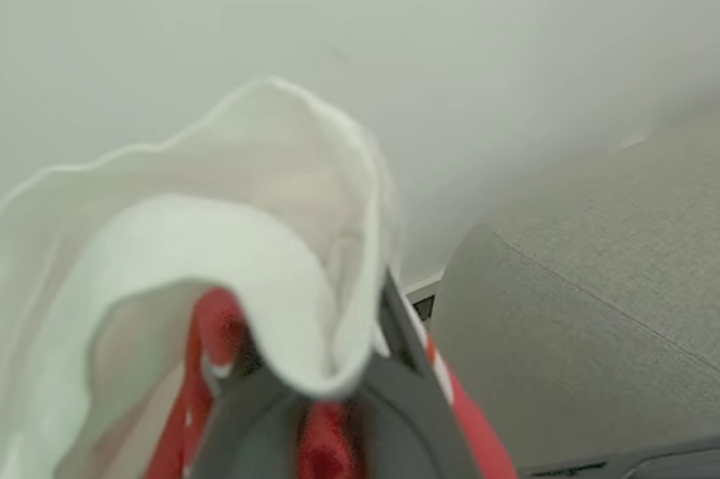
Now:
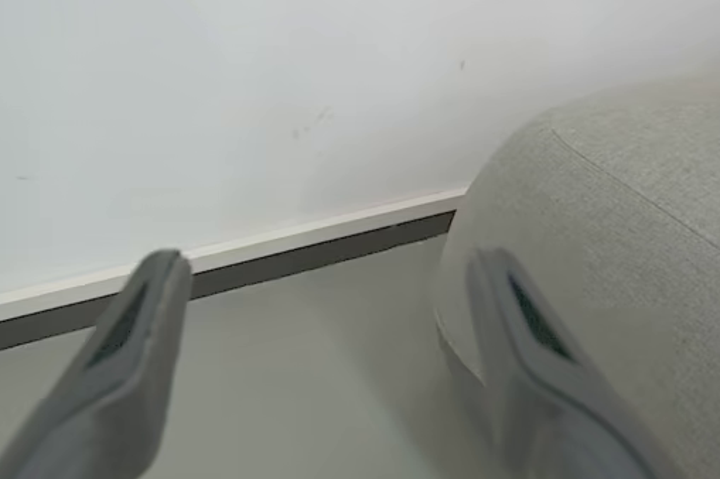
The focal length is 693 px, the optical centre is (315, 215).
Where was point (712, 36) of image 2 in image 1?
[650, 91]
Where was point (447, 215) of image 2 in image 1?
[429, 301]
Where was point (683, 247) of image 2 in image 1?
[604, 320]
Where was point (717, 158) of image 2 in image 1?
[624, 239]
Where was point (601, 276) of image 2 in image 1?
[547, 351]
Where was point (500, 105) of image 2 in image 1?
[466, 192]
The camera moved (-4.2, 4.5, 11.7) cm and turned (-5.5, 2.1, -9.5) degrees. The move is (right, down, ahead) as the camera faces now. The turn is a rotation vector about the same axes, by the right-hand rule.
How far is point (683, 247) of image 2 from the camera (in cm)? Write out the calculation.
Match in image 1: (604, 320)
Lens distortion: small
Without the rotation = (604, 320) rotated by (5.5, -2.1, 9.5) degrees = (556, 295)
Shift in x = 556 − 683 = -127 px
Pixels from centre = 556 − 315 = 241 px
Depth = (focal length × move right − pixels from centre × move ahead) / shift = (693 × (-4.2) − 241 × 11.7) / (-127) = (-2910.6 − 2819.7) / (-127) = -5730.3 / (-127) = 45.1 cm
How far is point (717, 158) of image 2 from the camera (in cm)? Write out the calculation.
Match in image 1: (624, 239)
Lens distortion: small
Without the rotation = (624, 239) rotated by (5.5, -2.1, 9.5) degrees = (591, 221)
Shift in x = 591 − 717 = -126 px
Pixels from centre = 591 − 315 = 276 px
Depth = (focal length × move right − pixels from centre × move ahead) / shift = (693 × (-4.2) − 276 × 11.7) / (-126) = (-2910.6 − 3229.2) / (-126) = -6139.8 / (-126) = 48.7 cm
